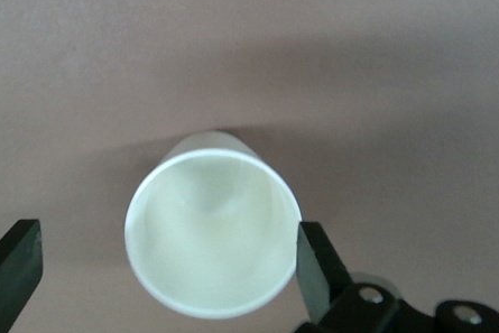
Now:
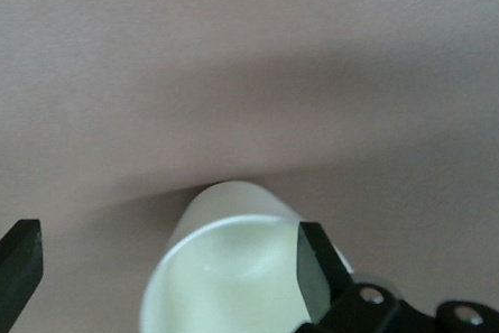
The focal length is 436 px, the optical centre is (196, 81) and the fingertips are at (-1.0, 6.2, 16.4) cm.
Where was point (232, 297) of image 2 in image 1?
[206, 230]
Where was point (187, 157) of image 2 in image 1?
[173, 110]
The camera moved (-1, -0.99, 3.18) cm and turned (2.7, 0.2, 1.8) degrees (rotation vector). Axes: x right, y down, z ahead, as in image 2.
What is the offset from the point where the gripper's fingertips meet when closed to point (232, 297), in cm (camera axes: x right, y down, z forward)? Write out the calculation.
Same point in image 1: (206, 230)
Lens distortion: small
With the camera's turn undone = (206, 230) rotated by (-2.7, -0.2, -1.8) degrees = (210, 253)
Disparity in y = 253 - 297 = -44 px
Pixels from centre = 253 - 81 = 172 px
Depth = (focal length · move down - pixels from centre · move ahead) / disparity = (436 · (-0.99) - 172 · 3.18) / (-44) = (-431.64 - 546.96) / (-44) = -978.6 / (-44) = 22.2 cm
Right of the camera = (x - centre x) · depth / focal length = (232 - 196) · 22.2 / 436 = 1.8 cm
Down from the camera = (y - centre y) · depth / focal length = (297 - 81) · 22.2 / 436 = 11.0 cm
From the fingertips = (right, down, depth) - fingertips = (1.8, 11.0, 22.2) - (-1.0, 6.2, 16.4) = (2.8, 4.8, 5.8) cm
Between the fingers? no
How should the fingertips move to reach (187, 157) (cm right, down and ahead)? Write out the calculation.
Same point in image 1: (173, 110)
Lens distortion: small
With the camera's turn undone = (173, 110) rotated by (-2.7, -0.2, -1.8) degrees = (173, 131)
Disparity in y = 131 - 157 = -26 px
Pixels from centre = 131 - 81 = 50 px
Depth = (focal length · move down - pixels from centre · move ahead) / disparity = (436 · (-0.99) - 50 · 3.18) / (-26) = (-431.64 - 159) / (-26) = -590.64 / (-26) = 22.7 cm
Right of the camera = (x - centre x) · depth / focal length = (187 - 196) · 22.7 / 436 = -0.5 cm
Down from the camera = (y - centre y) · depth / focal length = (157 - 81) · 22.7 / 436 = 4.0 cm
From the fingertips = (right, down, depth) - fingertips = (-0.5, 4.0, 22.7) - (-1.0, 6.2, 16.4) = (0.5, -2.2, 6.3) cm
Between the fingers? no
